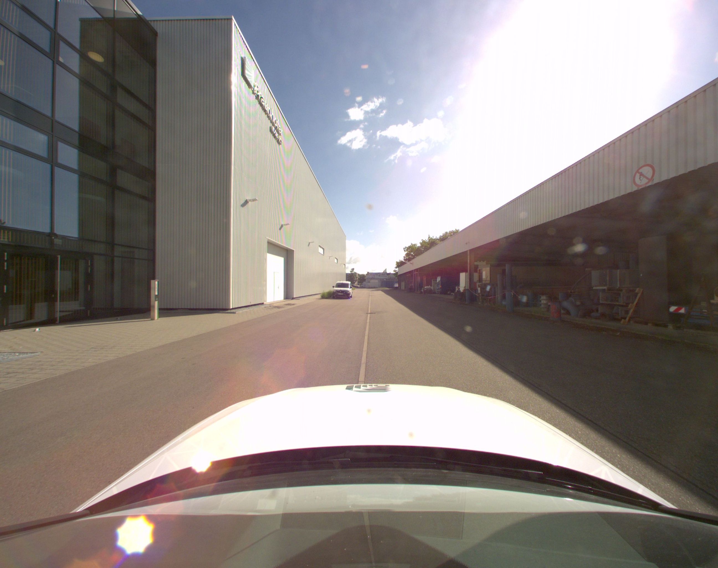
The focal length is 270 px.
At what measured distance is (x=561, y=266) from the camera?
2091 cm

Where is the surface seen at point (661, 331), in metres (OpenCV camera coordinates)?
(7.92, 1.30, 7.15)

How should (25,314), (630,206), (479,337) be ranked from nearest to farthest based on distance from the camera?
(479,337)
(25,314)
(630,206)

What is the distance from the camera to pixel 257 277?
16.4m

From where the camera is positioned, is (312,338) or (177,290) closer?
(312,338)

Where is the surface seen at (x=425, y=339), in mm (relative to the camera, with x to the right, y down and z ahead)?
(1627, 1504, 7155)

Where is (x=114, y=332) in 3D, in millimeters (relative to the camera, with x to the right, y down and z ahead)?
(-7183, 1425, 7734)

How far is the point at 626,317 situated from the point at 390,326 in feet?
27.2

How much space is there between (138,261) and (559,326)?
18348 mm

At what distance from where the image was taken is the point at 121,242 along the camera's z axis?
13.4 metres

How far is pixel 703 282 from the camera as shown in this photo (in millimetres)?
6393

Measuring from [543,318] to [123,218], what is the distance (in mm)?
19804

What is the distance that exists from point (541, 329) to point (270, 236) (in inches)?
644

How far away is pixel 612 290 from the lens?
985 cm

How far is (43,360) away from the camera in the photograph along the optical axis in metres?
4.99

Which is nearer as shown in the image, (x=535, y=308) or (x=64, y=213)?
(x=64, y=213)

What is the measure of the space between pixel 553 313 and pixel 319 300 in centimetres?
1783

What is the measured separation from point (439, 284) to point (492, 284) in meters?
14.6

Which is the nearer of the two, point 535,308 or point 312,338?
point 312,338

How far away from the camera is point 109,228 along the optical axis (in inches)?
531

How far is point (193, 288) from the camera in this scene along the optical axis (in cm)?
1333

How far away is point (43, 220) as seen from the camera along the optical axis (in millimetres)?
8851

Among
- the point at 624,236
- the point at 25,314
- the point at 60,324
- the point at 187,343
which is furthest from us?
the point at 624,236
